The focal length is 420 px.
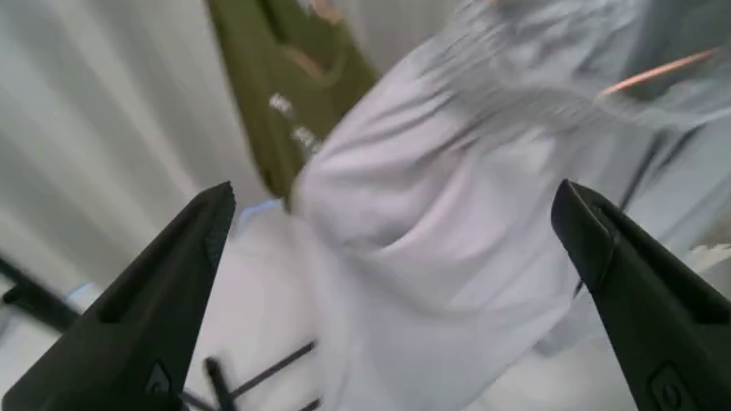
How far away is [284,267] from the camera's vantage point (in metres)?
1.355

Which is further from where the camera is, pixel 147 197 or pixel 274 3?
pixel 147 197

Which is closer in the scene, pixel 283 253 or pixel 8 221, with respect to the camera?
pixel 8 221

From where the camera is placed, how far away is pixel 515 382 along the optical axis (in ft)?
3.644

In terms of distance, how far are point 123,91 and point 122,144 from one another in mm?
161

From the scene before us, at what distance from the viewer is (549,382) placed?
1.107 metres

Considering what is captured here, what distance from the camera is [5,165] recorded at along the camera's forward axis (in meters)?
0.977

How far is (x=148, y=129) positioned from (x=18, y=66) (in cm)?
29.5

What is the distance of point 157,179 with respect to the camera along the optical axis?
1.230m

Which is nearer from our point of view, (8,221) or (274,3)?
(274,3)

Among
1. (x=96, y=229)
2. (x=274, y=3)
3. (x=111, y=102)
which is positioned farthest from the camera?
(x=96, y=229)

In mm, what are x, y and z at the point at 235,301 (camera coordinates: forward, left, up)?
(1291, 402, -297)

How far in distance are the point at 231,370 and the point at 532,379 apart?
2.667 ft

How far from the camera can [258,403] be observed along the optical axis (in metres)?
1.087

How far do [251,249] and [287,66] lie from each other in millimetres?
1013

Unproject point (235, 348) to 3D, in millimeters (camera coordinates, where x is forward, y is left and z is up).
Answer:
(1190, 371, -411)

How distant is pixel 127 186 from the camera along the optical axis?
1.196 m

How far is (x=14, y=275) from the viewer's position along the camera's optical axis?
0.472 metres

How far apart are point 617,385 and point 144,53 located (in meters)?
1.431

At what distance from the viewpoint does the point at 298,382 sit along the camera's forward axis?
111.4 centimetres

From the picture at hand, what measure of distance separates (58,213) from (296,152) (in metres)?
0.899

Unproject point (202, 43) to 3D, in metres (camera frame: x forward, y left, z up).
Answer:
(1.019, 0.401, 0.399)

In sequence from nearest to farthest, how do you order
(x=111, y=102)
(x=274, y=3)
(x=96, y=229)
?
1. (x=274, y=3)
2. (x=111, y=102)
3. (x=96, y=229)
